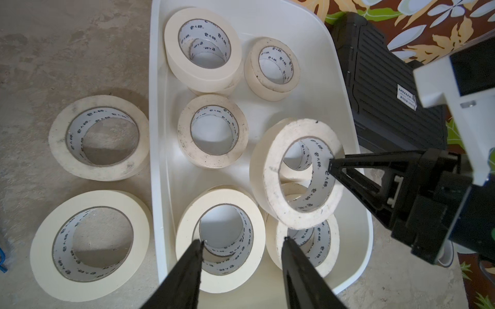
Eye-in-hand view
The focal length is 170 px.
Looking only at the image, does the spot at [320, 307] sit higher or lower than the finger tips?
lower
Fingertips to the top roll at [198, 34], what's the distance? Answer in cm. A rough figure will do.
32
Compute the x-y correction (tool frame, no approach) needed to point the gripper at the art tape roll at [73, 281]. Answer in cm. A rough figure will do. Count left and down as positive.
[20, 13]
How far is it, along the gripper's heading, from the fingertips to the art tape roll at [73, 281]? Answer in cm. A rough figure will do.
5
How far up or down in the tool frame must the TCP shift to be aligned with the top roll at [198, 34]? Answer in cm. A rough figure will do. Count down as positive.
-12
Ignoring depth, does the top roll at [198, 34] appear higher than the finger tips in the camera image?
yes
